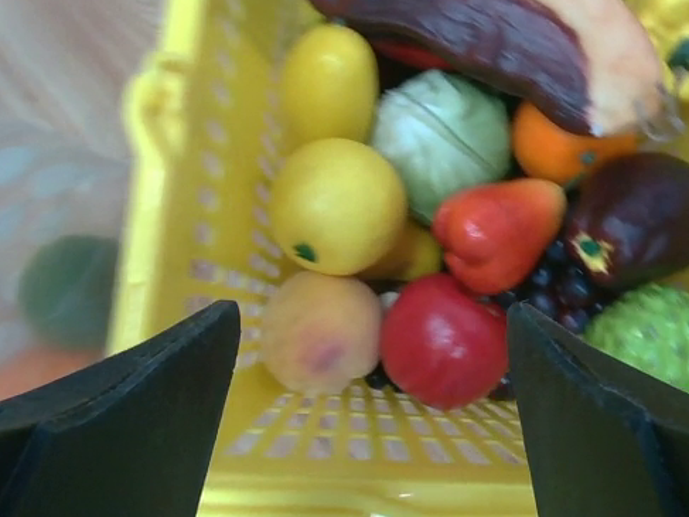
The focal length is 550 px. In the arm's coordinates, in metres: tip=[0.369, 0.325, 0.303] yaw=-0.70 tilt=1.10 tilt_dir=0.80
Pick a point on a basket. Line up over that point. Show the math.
Basket: pixel (401, 470)
Going straight down, the gripper lands at: (342, 346)
Offset right in the picture ≈ 0.018 m
Offset up in the picture ≈ -0.050 m
Picture right, in the arm's axes = (cos(yaw), sin(yaw)) = (cos(-0.70), sin(-0.70)) = (0.765, -0.644)
Picture up, in the arm's axes = (-sin(yaw), cos(yaw)) = (0.644, 0.765)
Move = offset right × picture right + offset up × picture up = 0.018 × (0.765, -0.644) + (-0.050) × (0.644, 0.765) = (-0.018, -0.050) m
New position = tip + move = (0.369, 0.325) + (-0.018, -0.050) = (0.351, 0.275) m
Distance to move = √((-0.018)² + (-0.050)²) = 0.053 m
Lined up before the move (within 0.02 m)? 0.053 ≥ 0.02, so no
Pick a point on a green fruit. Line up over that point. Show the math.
Green fruit: pixel (658, 329)
Going straight down, the gripper lands at: (342, 346)
Offset right in the picture ≈ 0.160 m
Offset up in the picture ≈ 0.007 m
Picture right, in the arm's axes = (cos(yaw), sin(yaw)) = (cos(-0.70), sin(-0.70)) = (0.765, -0.644)
Picture up, in the arm's axes = (-sin(yaw), cos(yaw)) = (0.644, 0.765)
Move = offset right × picture right + offset up × picture up = 0.160 × (0.765, -0.644) + 0.007 × (0.644, 0.765) = (0.127, -0.098) m
New position = tip + move = (0.369, 0.325) + (0.127, -0.098) = (0.496, 0.227) m
Distance to move = √(0.127² + (-0.098)²) = 0.160 m
Lined up before the move (within 0.02 m)? 0.160 ≥ 0.02, so no
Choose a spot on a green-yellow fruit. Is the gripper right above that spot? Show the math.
Green-yellow fruit: pixel (337, 194)
Going straight down, the gripper lands at: (342, 346)
Offset right in the picture ≈ -0.007 m
Offset up in the picture ≈ 0.081 m
Picture right, in the arm's axes = (cos(yaw), sin(yaw)) = (cos(-0.70), sin(-0.70)) = (0.765, -0.644)
Picture up, in the arm's axes = (-sin(yaw), cos(yaw)) = (0.644, 0.765)
Move = offset right × picture right + offset up × picture up = -0.007 × (0.765, -0.644) + 0.081 × (0.644, 0.765) = (0.047, 0.066) m
New position = tip + move = (0.369, 0.325) + (0.047, 0.066) = (0.416, 0.391) m
Distance to move = √(0.047² + 0.066²) = 0.081 m
Lined up (within 0.02 m)? 0.081 ≥ 0.02, so no
